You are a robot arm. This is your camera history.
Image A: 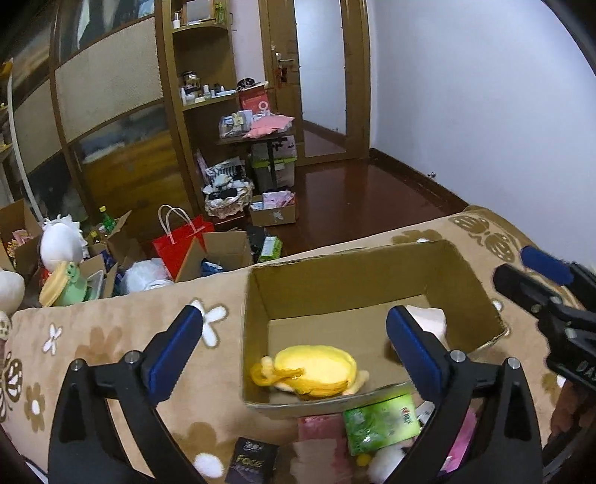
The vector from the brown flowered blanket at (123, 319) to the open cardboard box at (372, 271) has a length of 409 mm.
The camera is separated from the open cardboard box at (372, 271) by 260 mm.
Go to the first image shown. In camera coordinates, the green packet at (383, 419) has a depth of 167 mm.
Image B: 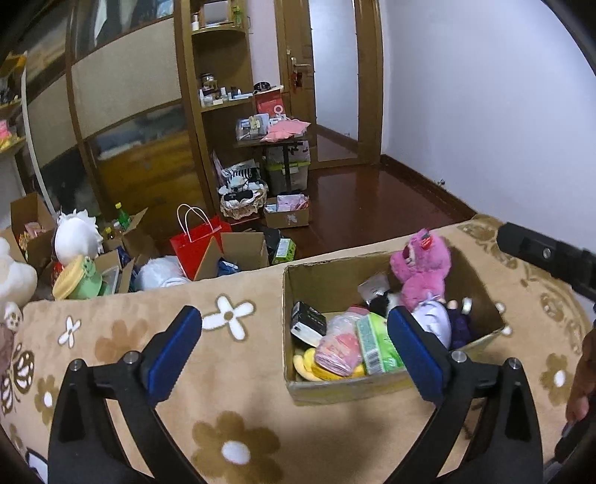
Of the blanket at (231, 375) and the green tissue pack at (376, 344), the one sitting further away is the blanket.
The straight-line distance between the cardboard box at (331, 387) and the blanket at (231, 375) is 166 mm.
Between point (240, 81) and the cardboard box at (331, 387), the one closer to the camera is the cardboard box at (331, 387).
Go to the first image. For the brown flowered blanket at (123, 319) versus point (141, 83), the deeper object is point (141, 83).
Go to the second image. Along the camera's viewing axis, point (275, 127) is 1003 mm out.
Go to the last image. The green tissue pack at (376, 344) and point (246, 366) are 179 mm apart.
